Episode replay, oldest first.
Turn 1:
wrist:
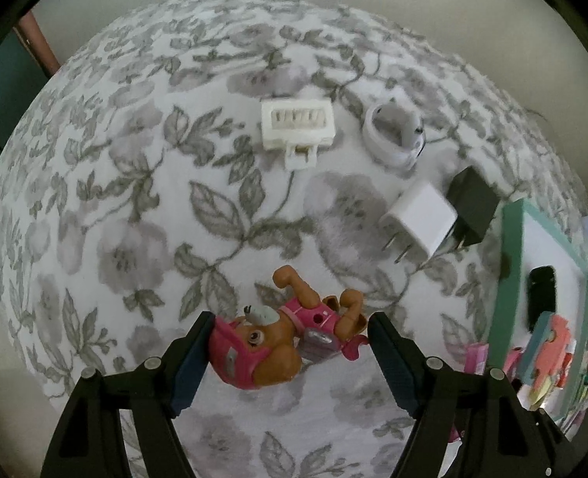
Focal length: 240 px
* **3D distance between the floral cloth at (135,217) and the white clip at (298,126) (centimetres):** 13.8
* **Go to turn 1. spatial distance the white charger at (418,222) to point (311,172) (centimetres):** 8.2
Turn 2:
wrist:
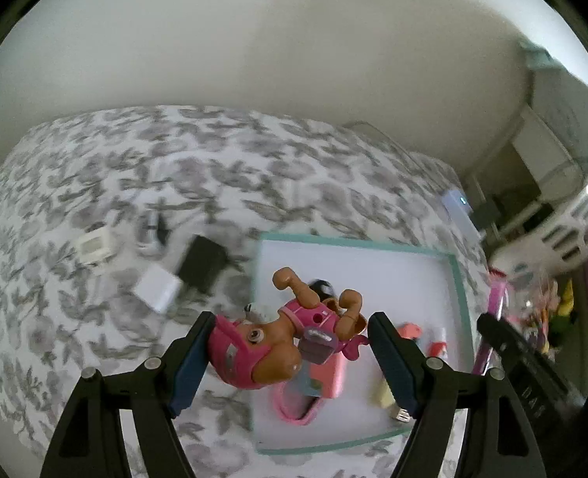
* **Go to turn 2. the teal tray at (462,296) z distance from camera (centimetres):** 28.2
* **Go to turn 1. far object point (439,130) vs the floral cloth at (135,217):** point (439,130)
